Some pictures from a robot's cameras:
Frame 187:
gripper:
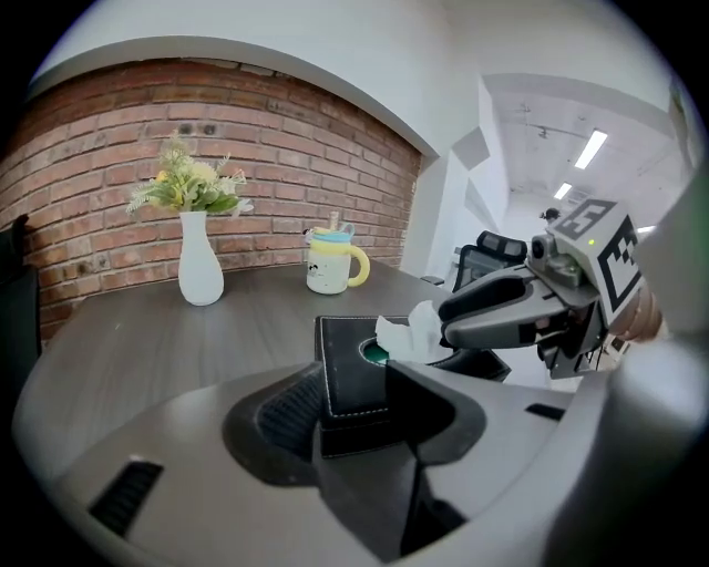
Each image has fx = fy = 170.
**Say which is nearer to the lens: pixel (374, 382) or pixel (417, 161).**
pixel (374, 382)

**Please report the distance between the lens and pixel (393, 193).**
85cm

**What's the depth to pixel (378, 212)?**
83cm

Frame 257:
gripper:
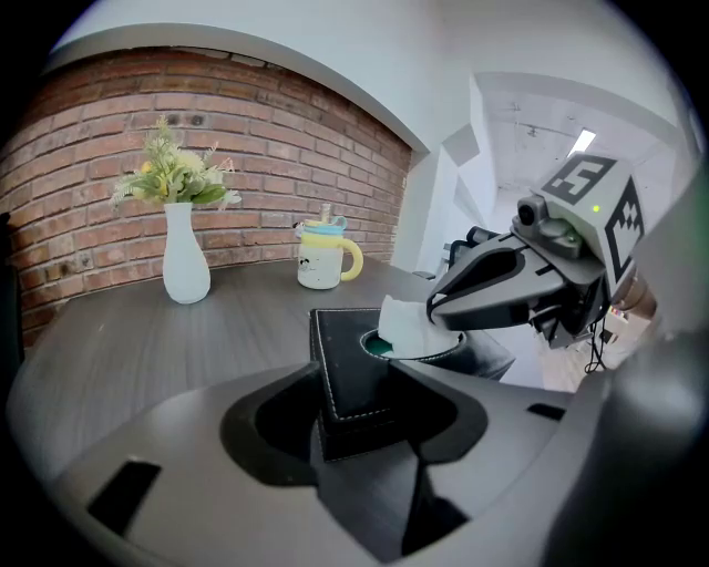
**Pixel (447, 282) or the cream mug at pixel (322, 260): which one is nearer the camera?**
pixel (447, 282)

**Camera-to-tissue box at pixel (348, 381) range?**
10cm

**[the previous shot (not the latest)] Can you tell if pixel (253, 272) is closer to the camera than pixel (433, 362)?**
no

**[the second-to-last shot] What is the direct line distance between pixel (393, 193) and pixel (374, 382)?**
95cm

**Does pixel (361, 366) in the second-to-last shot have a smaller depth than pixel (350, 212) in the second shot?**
yes

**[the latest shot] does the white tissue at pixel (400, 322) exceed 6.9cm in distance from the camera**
yes

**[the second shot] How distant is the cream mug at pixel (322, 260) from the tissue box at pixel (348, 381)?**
33cm

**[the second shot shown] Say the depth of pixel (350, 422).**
8cm

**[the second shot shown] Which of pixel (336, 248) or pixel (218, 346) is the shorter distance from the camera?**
pixel (218, 346)

